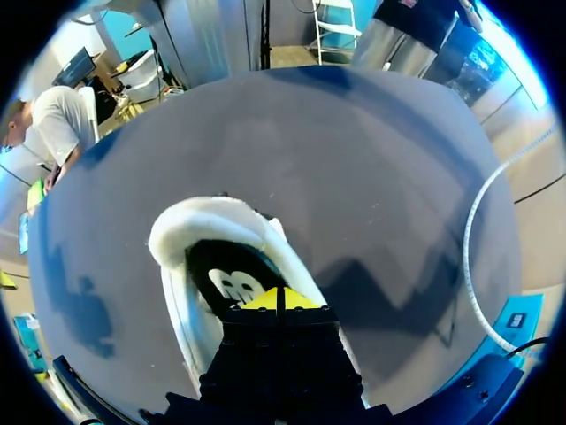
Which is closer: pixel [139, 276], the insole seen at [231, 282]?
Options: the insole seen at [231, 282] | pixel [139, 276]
the insole seen at [231, 282]

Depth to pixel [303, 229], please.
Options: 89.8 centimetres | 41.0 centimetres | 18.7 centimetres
18.7 centimetres

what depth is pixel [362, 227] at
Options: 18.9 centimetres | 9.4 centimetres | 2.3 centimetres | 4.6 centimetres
18.9 centimetres

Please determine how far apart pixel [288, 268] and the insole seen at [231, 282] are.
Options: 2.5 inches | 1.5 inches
1.5 inches

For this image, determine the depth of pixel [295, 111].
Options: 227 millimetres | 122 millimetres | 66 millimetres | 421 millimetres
227 millimetres

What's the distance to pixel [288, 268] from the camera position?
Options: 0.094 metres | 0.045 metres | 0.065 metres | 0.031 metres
0.094 metres

